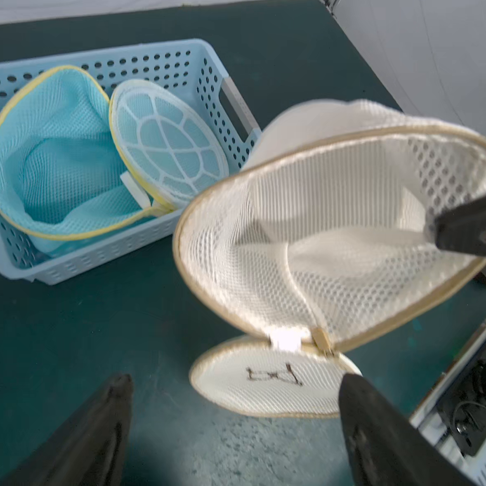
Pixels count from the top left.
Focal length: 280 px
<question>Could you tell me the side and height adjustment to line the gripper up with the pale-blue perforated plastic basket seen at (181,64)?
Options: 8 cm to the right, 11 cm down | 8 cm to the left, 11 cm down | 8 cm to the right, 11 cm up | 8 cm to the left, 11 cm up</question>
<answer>8 cm to the left, 11 cm up</answer>
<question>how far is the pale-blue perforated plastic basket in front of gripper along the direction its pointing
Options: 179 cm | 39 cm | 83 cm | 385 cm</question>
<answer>39 cm</answer>
